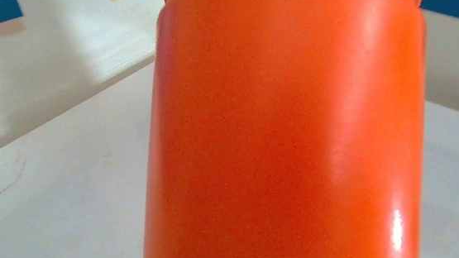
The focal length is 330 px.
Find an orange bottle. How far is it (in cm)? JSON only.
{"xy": [282, 230], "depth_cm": 5.3}
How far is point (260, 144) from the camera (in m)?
0.053
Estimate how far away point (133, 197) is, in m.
0.368
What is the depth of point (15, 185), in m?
0.363
